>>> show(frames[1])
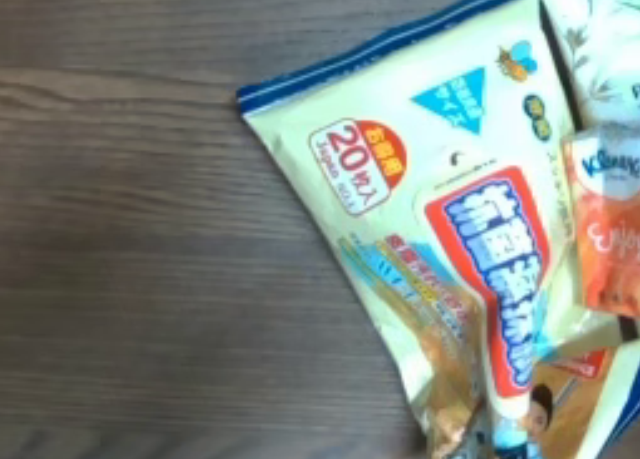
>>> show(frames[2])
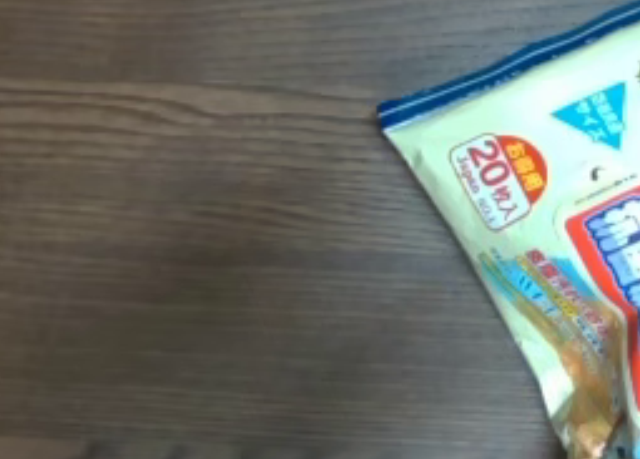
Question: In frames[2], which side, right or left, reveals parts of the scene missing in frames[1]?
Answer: left

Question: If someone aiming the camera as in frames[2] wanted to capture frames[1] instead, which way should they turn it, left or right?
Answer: right

